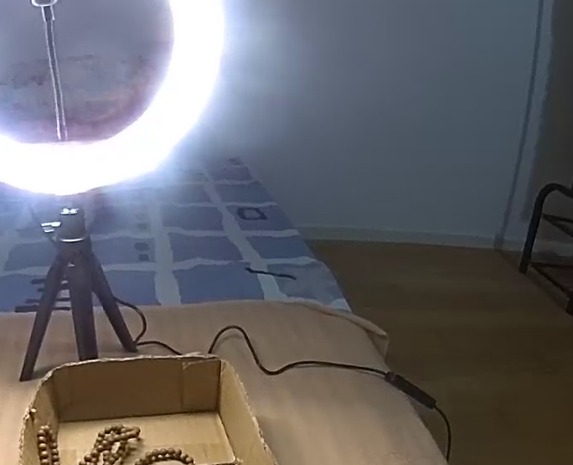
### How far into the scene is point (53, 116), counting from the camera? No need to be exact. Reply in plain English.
Point (53, 116) is at a depth of 0.4 meters.

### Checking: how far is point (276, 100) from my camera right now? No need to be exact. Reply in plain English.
As far as I can tell, point (276, 100) is 1.7 meters from the camera.

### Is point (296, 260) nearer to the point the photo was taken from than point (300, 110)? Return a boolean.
True

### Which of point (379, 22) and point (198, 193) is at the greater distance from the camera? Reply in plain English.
Checking point (379, 22) against point (198, 193), the farther from the camera turns out to be point (379, 22).

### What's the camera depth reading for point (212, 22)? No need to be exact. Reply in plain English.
The camera's distance to point (212, 22) comes out to 0.4 meters.

